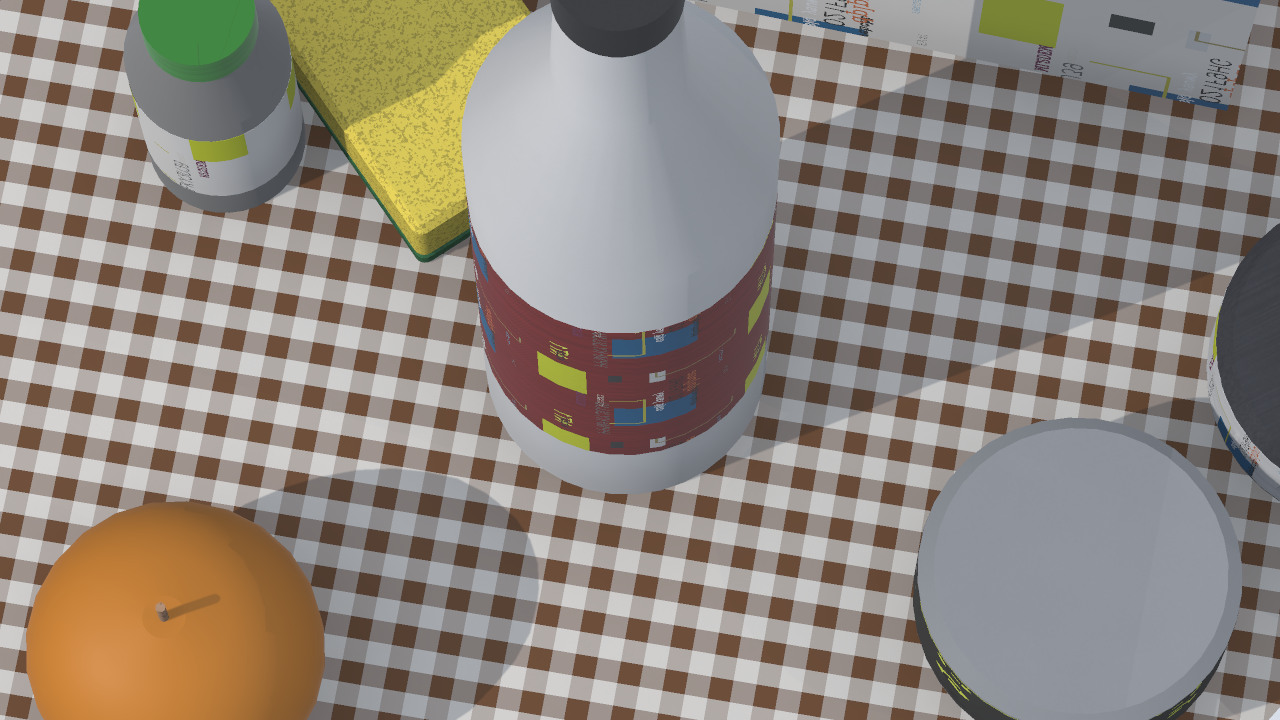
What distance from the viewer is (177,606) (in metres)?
1.378

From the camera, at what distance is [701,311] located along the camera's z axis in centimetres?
131.7

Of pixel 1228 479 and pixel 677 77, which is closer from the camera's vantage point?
pixel 677 77

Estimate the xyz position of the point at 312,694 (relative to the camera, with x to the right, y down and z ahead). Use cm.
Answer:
(-8.5, 8.6, 140.2)

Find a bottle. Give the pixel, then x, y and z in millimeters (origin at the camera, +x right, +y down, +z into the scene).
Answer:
[623, 237], at (-4, -29, 1267)

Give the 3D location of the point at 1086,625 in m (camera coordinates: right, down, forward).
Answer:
(0.116, 0.069, 1.413)

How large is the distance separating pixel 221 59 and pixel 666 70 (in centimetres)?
20.6

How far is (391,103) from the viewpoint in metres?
1.462

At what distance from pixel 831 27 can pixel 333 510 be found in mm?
192

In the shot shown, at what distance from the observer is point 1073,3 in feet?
4.715

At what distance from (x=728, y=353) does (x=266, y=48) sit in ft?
0.488

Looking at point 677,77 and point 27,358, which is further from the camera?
point 27,358

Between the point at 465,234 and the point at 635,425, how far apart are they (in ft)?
0.349

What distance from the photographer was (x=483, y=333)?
141.2 cm

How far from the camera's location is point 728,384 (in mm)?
1398

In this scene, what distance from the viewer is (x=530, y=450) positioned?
1455 mm

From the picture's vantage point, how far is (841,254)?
147.9 cm
